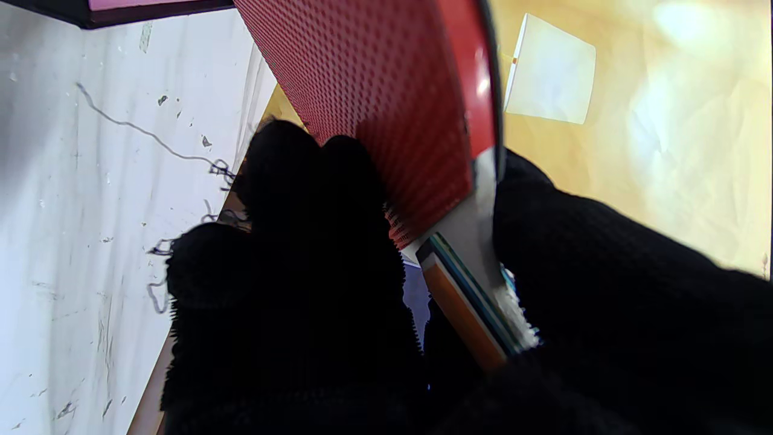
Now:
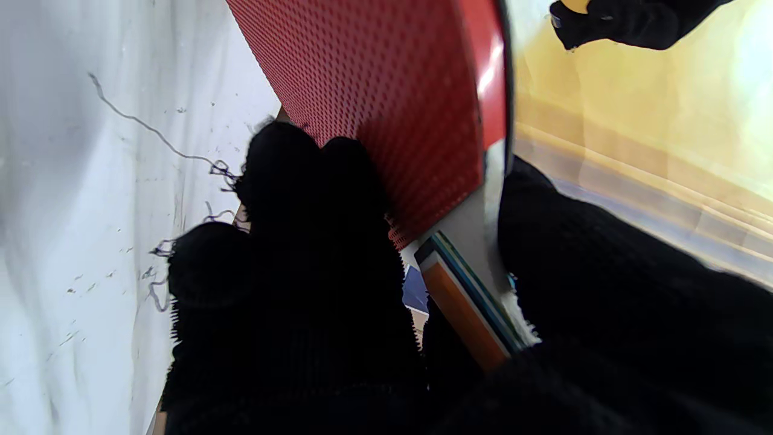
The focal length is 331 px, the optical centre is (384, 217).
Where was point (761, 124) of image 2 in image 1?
[660, 188]
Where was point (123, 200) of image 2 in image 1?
[36, 343]
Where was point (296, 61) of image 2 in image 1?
on the gripper
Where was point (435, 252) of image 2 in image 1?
on the gripper
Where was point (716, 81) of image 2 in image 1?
[616, 155]
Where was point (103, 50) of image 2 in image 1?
[18, 209]
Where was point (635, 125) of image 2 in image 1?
hidden
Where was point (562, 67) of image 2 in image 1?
hidden
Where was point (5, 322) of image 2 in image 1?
out of view
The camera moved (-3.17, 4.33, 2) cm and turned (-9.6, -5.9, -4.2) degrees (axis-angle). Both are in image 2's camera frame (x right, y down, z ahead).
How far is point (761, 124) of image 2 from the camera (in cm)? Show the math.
Match in image 1: (660, 188)
Lens distortion: too large to triangulate
Estimated depth ≈ 54.5 cm
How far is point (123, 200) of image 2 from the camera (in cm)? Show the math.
Match in image 1: (36, 343)
Lens distortion: too large to triangulate
Estimated depth ≈ 24.4 cm
